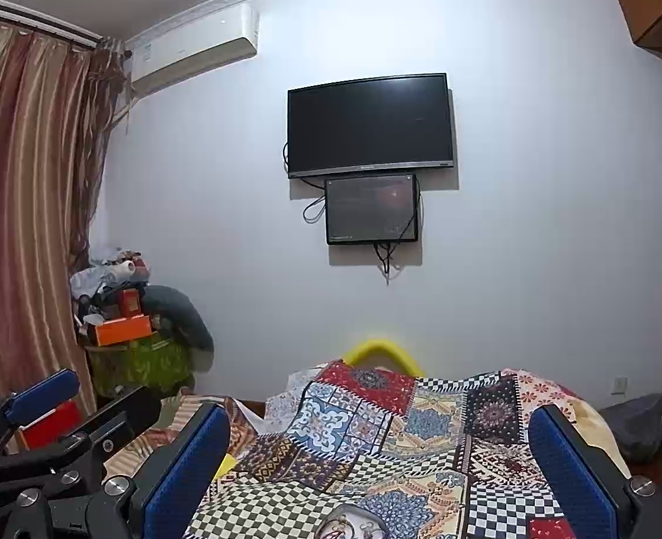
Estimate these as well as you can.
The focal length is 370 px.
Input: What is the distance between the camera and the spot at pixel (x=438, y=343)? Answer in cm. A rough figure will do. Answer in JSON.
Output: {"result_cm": 156}
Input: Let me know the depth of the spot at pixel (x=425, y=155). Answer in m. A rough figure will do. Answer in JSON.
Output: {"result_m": 1.45}
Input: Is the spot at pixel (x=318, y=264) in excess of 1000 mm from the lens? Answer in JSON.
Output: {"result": true}
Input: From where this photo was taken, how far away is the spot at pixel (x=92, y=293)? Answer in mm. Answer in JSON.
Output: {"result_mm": 1660}
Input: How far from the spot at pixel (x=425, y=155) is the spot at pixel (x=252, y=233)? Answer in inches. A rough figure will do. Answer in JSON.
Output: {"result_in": 35}
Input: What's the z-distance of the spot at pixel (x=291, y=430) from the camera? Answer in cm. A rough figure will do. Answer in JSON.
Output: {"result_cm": 71}
